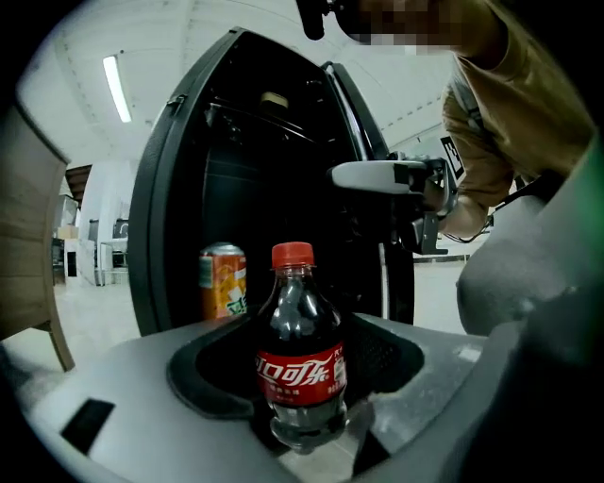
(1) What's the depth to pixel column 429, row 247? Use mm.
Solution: 130
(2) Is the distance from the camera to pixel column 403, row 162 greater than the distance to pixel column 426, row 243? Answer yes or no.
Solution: no
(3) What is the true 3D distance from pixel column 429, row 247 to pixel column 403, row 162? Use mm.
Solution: 99
